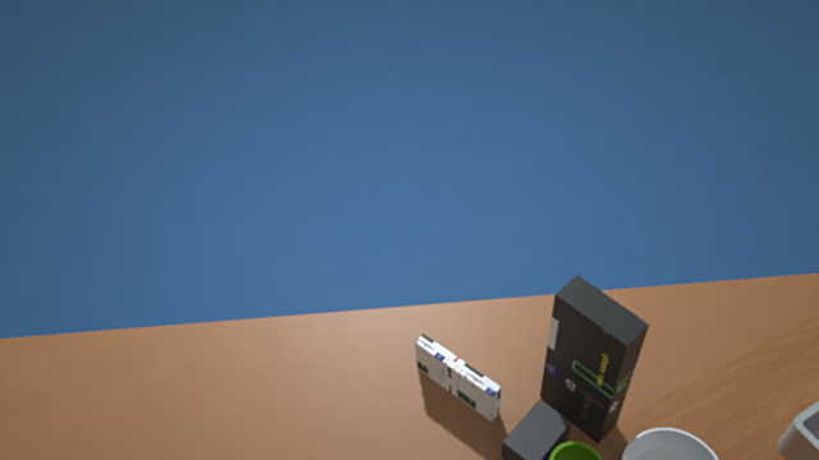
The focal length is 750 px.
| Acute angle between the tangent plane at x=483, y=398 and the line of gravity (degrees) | 1 |
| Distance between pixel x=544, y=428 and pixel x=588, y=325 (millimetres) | 172 |
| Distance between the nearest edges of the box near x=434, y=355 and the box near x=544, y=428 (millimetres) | 36 |
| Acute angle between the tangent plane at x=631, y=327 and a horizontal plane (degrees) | 0 |
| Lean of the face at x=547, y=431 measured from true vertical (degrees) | 90 |
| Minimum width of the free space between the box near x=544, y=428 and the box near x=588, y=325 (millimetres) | 17 |
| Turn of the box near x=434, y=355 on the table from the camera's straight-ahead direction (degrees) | 45 |
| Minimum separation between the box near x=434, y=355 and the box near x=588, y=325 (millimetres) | 54 |
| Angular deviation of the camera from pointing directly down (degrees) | 41 |
